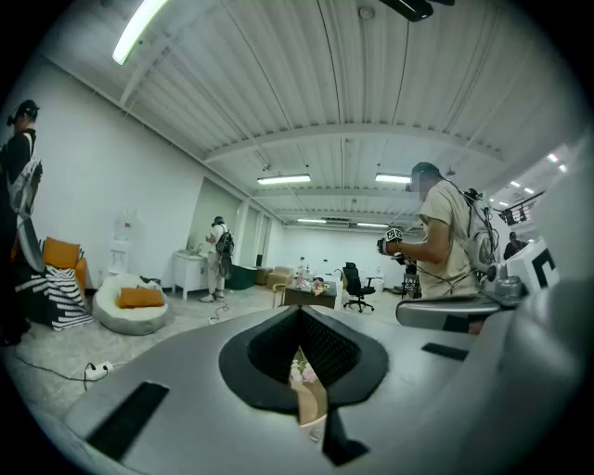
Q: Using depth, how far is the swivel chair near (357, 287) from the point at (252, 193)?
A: 3.91 m
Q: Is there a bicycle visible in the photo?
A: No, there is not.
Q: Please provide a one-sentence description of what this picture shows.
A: A fisheye view past a grey device with a black gripper shows a large white room with a corrugated ceiling, scattered furniture and several people, some of them wearing backpacks.
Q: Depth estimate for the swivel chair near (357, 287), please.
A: 3.12 m
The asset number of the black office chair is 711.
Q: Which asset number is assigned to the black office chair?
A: The black office chair has asset number 711.
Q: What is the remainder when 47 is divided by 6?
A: The remainder is 5.
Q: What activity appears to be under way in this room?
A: Several people wearing head-mounted gear and backpacks appear to be operating or testing equipment, possibly to record data.
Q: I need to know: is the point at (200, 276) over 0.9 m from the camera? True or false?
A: true
